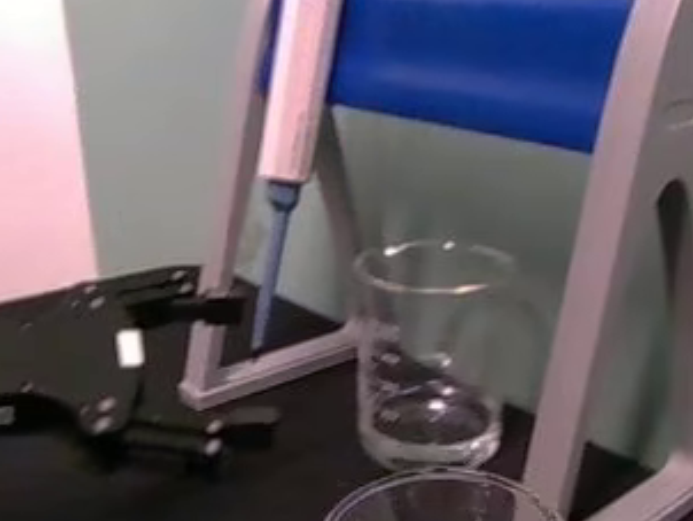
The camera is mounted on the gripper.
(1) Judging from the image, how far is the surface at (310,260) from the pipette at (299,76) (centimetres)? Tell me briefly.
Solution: My estimate is 27.6 centimeters.
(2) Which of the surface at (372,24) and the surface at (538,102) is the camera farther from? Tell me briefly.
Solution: The surface at (372,24) is the farther one.
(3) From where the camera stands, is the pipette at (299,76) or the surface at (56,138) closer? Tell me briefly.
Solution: The pipette at (299,76), it seems.
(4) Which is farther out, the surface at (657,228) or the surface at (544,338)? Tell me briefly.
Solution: The surface at (544,338) is more distant.
